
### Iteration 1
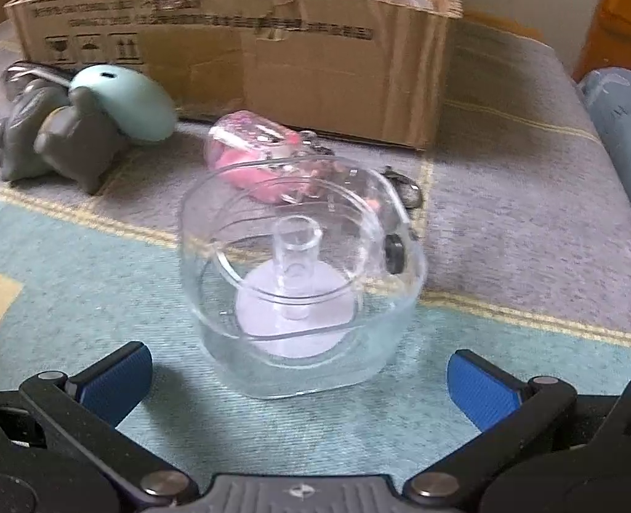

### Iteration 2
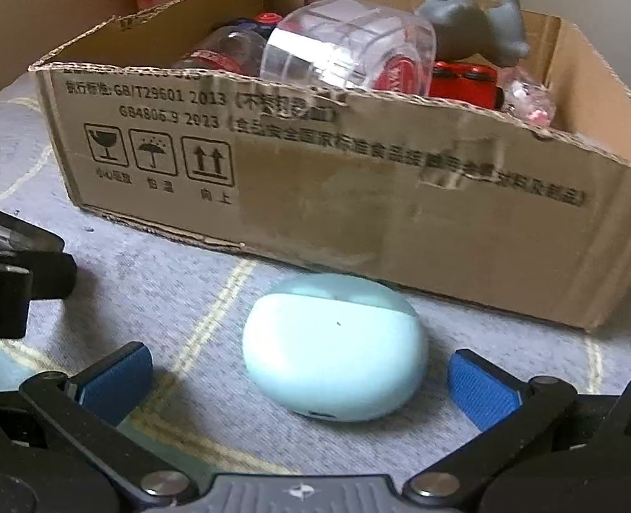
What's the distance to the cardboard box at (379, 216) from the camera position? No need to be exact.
~0.15 m

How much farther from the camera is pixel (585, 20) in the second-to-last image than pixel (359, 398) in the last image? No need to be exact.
0.57 m

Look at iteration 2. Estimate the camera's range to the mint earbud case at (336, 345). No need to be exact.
~0.13 m

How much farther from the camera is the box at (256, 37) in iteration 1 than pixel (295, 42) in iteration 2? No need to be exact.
0.03 m

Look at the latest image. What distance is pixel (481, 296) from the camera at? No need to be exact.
~0.16 m

